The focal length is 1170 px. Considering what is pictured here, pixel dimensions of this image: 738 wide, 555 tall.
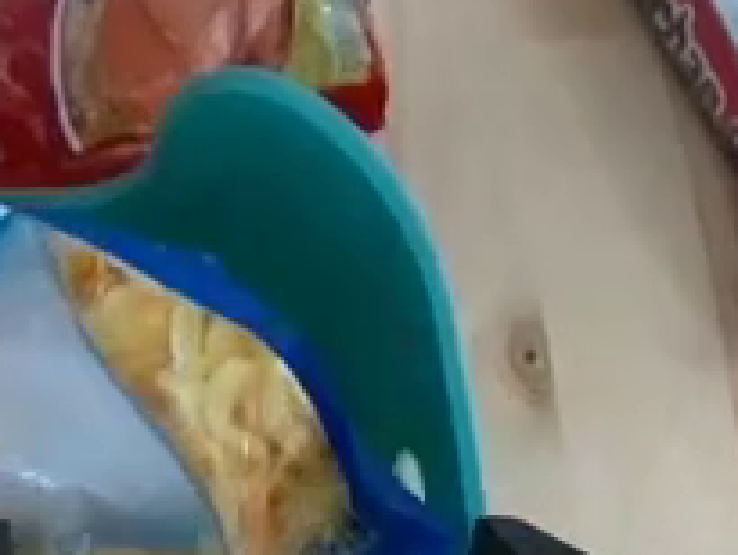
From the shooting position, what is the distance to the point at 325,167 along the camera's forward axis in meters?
0.145

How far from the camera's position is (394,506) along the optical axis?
115 millimetres

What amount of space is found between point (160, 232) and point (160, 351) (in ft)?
0.204

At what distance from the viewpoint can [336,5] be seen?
0.202m

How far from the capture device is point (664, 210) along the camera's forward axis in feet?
0.775

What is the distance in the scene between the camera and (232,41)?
199mm

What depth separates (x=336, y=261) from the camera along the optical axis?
0.490 feet

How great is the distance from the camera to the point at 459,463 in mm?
131

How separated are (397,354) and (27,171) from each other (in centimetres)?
9.1

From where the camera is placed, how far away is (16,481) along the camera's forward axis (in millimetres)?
101

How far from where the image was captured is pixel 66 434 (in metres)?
0.103

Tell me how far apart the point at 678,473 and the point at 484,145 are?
0.071 metres

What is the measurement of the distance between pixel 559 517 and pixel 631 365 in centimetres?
3.2

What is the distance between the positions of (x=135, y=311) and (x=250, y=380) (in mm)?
13

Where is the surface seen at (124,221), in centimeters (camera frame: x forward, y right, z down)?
(16.9, -3.6, -0.8)

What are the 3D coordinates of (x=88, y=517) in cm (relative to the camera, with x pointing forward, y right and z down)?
(10.1, -2.5, 2.1)

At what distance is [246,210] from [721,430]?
0.349 ft

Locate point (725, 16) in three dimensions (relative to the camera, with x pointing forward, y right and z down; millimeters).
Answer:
(232, 63, -47)
